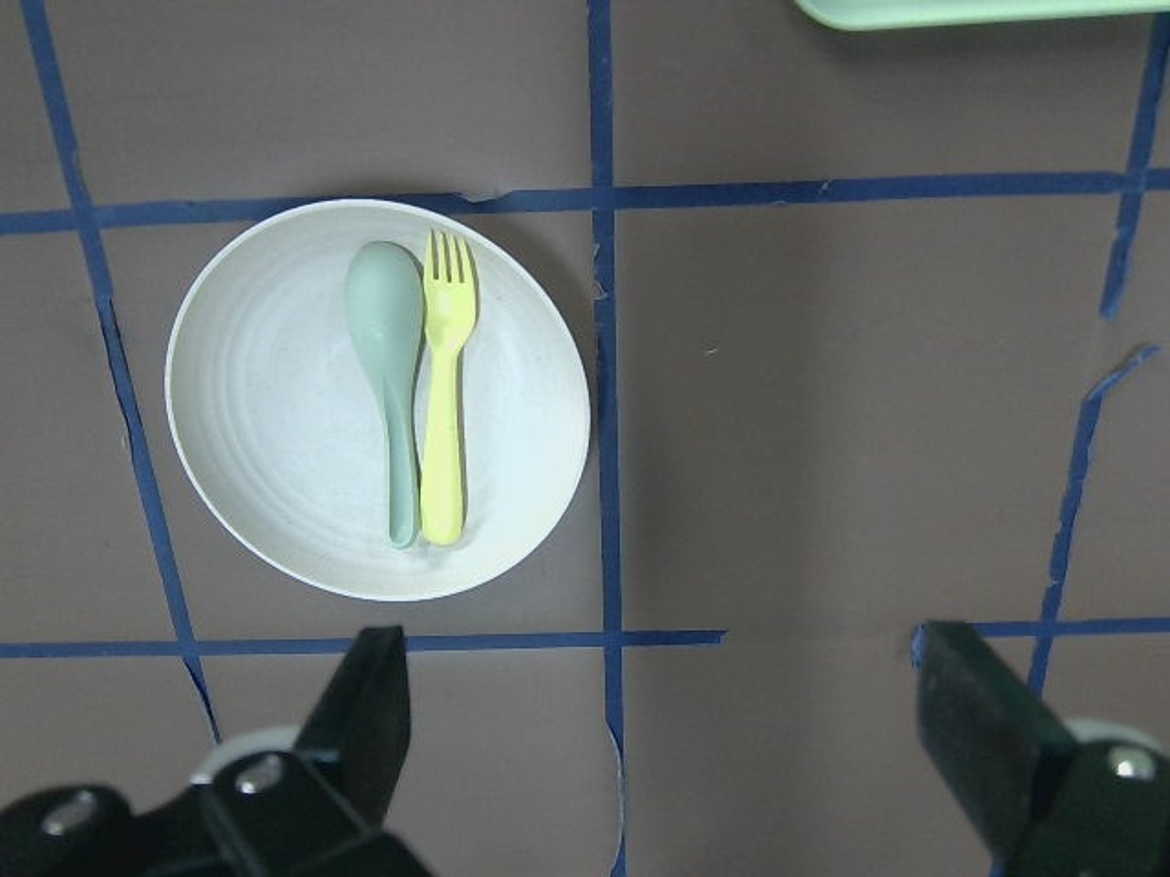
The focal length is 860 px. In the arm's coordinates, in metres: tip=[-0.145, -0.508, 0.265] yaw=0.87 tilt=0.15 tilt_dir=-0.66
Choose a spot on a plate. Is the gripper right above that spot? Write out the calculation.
Plate: pixel (275, 419)
Spot straight below the gripper: (631, 324)
Gap right in the image ~ -0.179 m
Gap up in the image ~ -0.044 m
Image right, in the arm's axes = (cos(yaw), sin(yaw)) = (cos(0.87), sin(0.87)) = (0.645, 0.764)
Image up, in the arm's axes = (-sin(yaw), cos(yaw)) = (-0.764, 0.645)
Move = gap right * image right + gap up * image up = -0.179 * (0.645, 0.764) + (-0.044) * (-0.764, 0.645) = (-0.082, -0.165) m
Goal = tip + move = (-0.145, -0.508) + (-0.082, -0.165) = (-0.227, -0.673) m
Length of the move = sqrt((-0.082)**2 + (-0.165)**2) = 0.184 m
Lined up (within 0.02 m)? 0.184 >= 0.02, so no
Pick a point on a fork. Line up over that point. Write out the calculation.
Fork: pixel (448, 269)
Spot straight below the gripper: (631, 324)
Gap right in the image ~ -0.083 m
Gap up in the image ~ 0.030 m
Image right, in the arm's axes = (cos(yaw), sin(yaw)) = (cos(0.87), sin(0.87)) = (0.645, 0.764)
Image up, in the arm's axes = (-sin(yaw), cos(yaw)) = (-0.764, 0.645)
Move = gap right * image right + gap up * image up = -0.083 * (0.645, 0.764) + 0.030 * (-0.764, 0.645) = (-0.076, -0.044) m
Goal = tip + move = (-0.145, -0.508) + (-0.076, -0.044) = (-0.221, -0.552) m
Length of the move = sqrt((-0.076)**2 + (-0.044)**2) = 0.088 m
Lined up before the move (within 0.02 m)? 0.088 >= 0.02, so no
